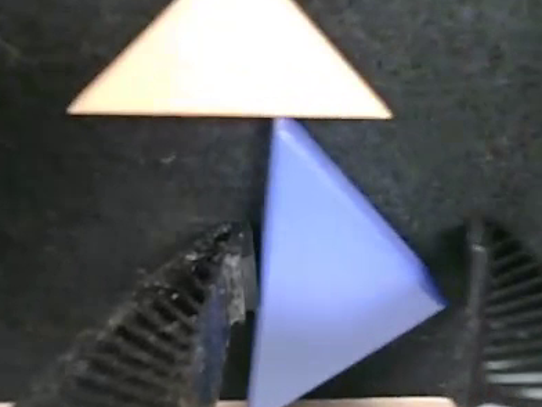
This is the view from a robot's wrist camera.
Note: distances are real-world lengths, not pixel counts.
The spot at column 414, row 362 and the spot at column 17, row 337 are 83 mm apart.
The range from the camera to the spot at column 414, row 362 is 138 mm.
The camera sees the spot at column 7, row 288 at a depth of 128 mm.
